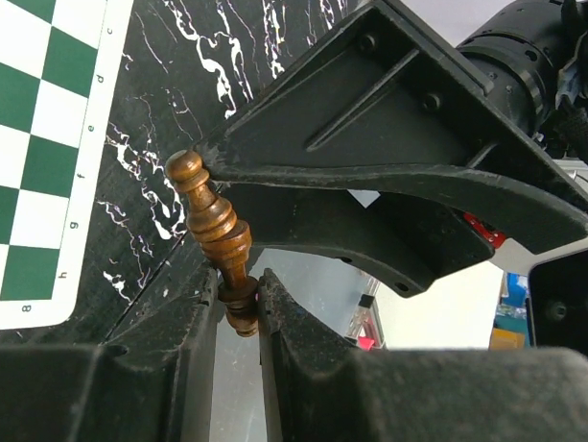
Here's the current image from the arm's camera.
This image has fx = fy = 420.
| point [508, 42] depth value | 19.3 cm |
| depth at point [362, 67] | 14.8 cm |
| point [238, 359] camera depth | 51.1 cm |
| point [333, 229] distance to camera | 20.4 cm |
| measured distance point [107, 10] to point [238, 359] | 40.1 cm |
